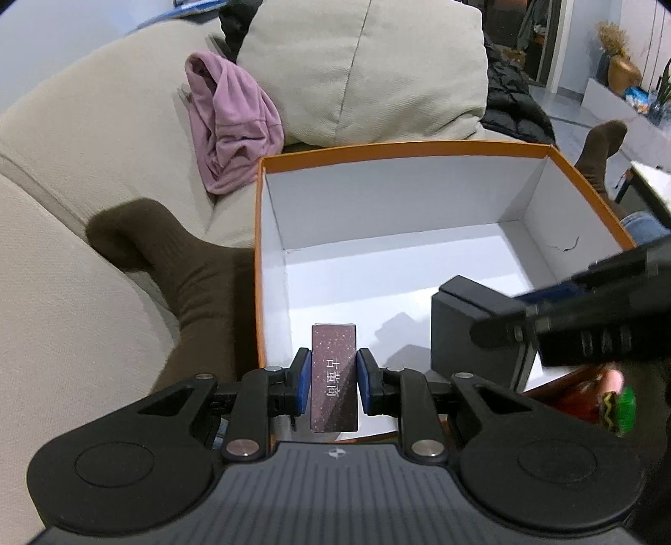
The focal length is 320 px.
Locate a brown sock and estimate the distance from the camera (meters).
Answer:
[186, 269], 0.264 meters

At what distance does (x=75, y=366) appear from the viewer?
0.176 meters

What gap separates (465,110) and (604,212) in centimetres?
28.5

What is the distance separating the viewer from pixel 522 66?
219.1 centimetres

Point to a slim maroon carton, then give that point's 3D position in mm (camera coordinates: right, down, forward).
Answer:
[334,378], at (0, 49, 142)

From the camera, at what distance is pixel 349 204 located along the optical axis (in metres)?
0.293

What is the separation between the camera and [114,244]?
0.246 meters

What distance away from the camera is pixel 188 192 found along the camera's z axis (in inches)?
15.04

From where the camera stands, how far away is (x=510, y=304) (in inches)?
6.73

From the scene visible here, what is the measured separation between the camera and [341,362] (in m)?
0.146

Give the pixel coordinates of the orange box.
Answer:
(419,147)

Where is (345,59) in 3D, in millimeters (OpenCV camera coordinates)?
(14, -320, 398)

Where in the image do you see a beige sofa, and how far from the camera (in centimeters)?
(102, 138), 25.3 centimeters

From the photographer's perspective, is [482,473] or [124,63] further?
[124,63]

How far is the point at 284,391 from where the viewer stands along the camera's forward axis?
97 millimetres

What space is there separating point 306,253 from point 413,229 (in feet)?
0.388

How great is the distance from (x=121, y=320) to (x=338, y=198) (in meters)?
0.231

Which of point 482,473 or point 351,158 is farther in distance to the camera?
point 351,158

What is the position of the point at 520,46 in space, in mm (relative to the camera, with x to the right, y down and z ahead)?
(1918, -2372, 2229)

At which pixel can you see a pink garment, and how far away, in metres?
[233,121], 0.367 metres

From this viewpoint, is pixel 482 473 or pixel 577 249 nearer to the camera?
pixel 482 473

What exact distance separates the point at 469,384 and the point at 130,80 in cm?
48.2
